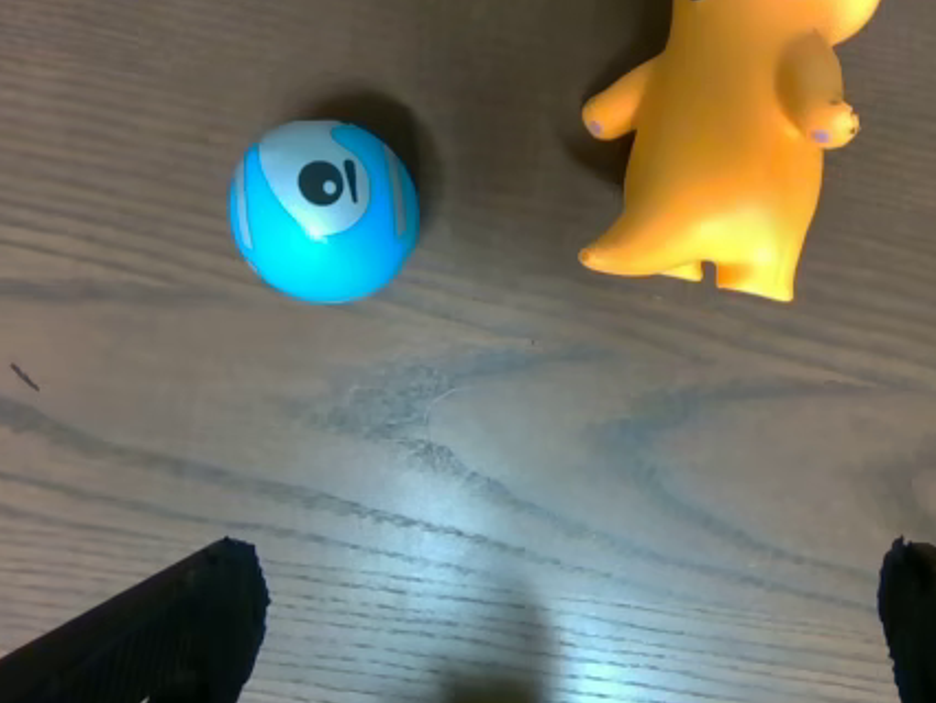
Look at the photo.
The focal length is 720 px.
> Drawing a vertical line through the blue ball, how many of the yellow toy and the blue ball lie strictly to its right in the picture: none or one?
One.
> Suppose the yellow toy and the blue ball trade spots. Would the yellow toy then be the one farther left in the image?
Yes.
